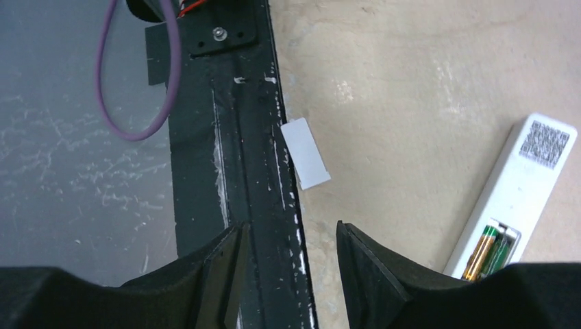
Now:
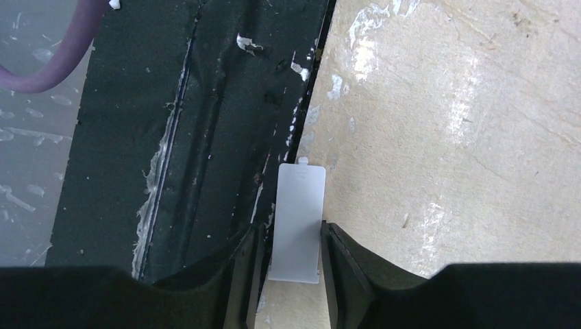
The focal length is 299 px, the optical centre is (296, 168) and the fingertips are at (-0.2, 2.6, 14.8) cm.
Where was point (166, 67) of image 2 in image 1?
[205, 106]
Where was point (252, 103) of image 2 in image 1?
[253, 105]
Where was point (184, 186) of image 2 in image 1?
[235, 162]
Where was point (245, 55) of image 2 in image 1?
[241, 85]
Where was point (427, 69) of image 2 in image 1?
[333, 50]
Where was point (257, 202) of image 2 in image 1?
[276, 152]
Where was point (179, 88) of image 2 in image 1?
[215, 113]
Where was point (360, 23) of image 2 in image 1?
[290, 46]
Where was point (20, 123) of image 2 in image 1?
[143, 166]
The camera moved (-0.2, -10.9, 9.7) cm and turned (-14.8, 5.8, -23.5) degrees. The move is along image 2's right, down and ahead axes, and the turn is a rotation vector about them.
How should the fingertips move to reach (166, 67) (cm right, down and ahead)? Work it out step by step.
Match in image 1: (205, 106)
Lens distortion: small
Corrected for the turn = (205, 106) rotated by (14.8, -5.8, 23.5) degrees = (214, -27)
Disparity in y = -27 - 67 = -94 px
Pixels from centre = -27 - 168 = -195 px
Depth = (focal length * move down - pixels from centre * move ahead) / disparity = (299 * (-10.9) - (-195) * 9.7) / (-94) = (-3259.1 - (-1891.5)) / (-94) = -1367.6 / (-94) = 14.5 cm
Right of the camera = (x - centre x) * depth / focal length = (166 - 296) * 14.5 / 299 = -6.3 cm
Down from the camera = (y - centre y) * depth / focal length = (67 - 168) * 14.5 / 299 = -4.9 cm
Offset = (right, down, depth) - fingertips = (-6.3, -4.9, 14.5) - (-0.2, 2.6, 14.8) = (-6.1, -7.5, -0.3) cm
Between the fingers? no
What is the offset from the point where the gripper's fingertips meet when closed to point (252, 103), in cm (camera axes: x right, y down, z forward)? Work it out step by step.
Match in image 1: (253, 105)
Lens distortion: small
Corrected for the turn = (253, 105) rotated by (14.8, -5.8, 23.5) degrees = (266, -3)
Disparity in y = -3 - 103 = -106 px
Pixels from centre = -3 - 168 = -171 px
Depth = (focal length * move down - pixels from centre * move ahead) / disparity = (299 * (-10.9) - (-171) * 9.7) / (-106) = (-3259.1 - (-1658.7)) / (-106) = -1600.4 / (-106) = 15.1 cm
Right of the camera = (x - centre x) * depth / focal length = (252 - 296) * 15.1 / 299 = -2.2 cm
Down from the camera = (y - centre y) * depth / focal length = (103 - 168) * 15.1 / 299 = -3.3 cm
Offset = (right, down, depth) - fingertips = (-2.2, -3.3, 15.1) - (-0.2, 2.6, 14.8) = (-2.0, -5.9, 0.3) cm
Between the fingers? no
